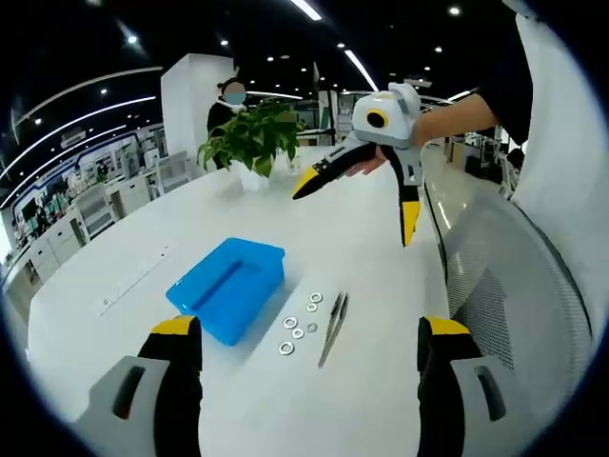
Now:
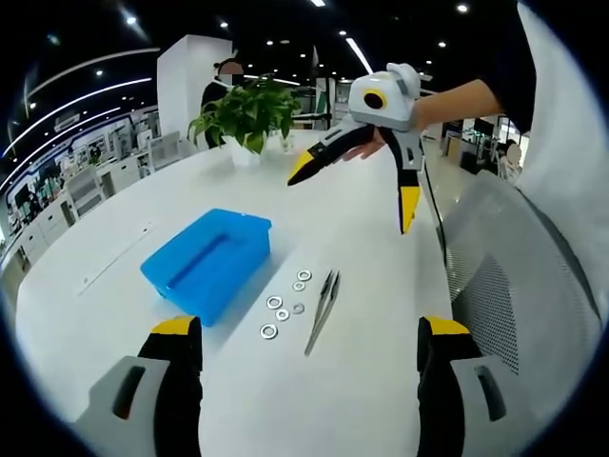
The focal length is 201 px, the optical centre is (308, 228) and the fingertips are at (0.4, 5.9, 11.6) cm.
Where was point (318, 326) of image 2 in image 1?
[330, 342]
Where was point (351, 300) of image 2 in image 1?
[359, 318]
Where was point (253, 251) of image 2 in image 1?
[268, 278]
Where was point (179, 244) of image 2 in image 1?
[200, 272]
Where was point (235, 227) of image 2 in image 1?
[251, 255]
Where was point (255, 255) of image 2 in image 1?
[270, 281]
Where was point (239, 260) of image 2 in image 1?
[256, 287]
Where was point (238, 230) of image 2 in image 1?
[253, 258]
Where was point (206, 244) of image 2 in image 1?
[225, 271]
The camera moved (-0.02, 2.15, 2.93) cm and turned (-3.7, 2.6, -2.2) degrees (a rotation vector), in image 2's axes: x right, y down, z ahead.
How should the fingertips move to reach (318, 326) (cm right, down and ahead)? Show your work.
In image 1: (330, 342)
Lens distortion: too large to triangulate
Depth by eye: about 20.1 cm
Right of the camera: about 1.1 cm
Down from the camera: about 10.6 cm
Offset = (right, down, depth) - fingertips = (1.1, 10.6, 20.1) - (0.4, 5.9, 11.6) = (0.7, 4.7, 8.5) cm
Is that point where the fingertips would close? no
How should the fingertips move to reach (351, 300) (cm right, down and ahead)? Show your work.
In image 1: (359, 318)
Lens distortion: small
Without the rotation = (359, 318) rotated by (3.7, -2.6, 2.2) degrees = (345, 304)
Parallax in x = 345 - 351 = -6 px, too small to triangulate
Depth by eye: about 22.9 cm
Right of the camera: about 5.2 cm
Down from the camera: about 8.6 cm
Offset = (right, down, depth) - fingertips = (5.2, 8.6, 22.9) - (0.4, 5.9, 11.6) = (4.8, 2.7, 11.3) cm
Is that point where the fingertips would close? no
